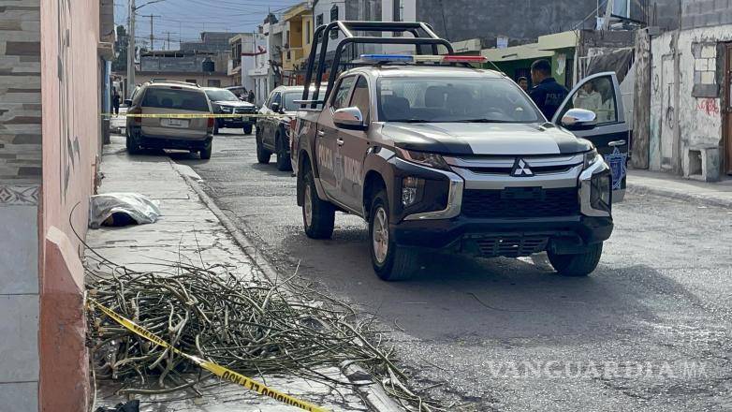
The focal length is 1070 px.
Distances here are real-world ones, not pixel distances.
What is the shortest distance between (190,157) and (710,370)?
19873mm

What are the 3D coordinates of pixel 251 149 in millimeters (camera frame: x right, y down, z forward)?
(-3051, -1507, 28516)

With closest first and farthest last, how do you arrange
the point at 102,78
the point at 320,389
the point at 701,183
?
the point at 320,389, the point at 701,183, the point at 102,78

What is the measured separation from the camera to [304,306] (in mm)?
7090

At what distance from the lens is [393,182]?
8.53m

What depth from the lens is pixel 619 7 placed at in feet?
108

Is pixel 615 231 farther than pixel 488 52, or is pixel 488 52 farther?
pixel 488 52

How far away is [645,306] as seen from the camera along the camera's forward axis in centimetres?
804

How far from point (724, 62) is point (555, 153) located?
11.4m

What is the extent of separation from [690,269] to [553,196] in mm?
1862

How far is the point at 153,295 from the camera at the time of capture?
6.54 metres

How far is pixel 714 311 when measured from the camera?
7828mm

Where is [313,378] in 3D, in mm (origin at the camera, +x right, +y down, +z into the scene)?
(-291, 950, 5898)

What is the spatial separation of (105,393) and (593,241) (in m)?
4.55

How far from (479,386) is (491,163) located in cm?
271

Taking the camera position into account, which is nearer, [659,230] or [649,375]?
[649,375]

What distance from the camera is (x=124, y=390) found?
18.0 feet

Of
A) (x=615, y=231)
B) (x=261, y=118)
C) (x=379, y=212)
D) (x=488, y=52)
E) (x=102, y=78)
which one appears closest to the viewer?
(x=379, y=212)

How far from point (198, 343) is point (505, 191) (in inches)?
127

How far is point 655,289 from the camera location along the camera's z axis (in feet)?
28.4

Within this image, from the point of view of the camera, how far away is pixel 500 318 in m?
7.61

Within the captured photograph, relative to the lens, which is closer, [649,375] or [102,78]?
[649,375]

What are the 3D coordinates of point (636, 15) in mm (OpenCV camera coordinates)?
(8086, -5704, 32094)
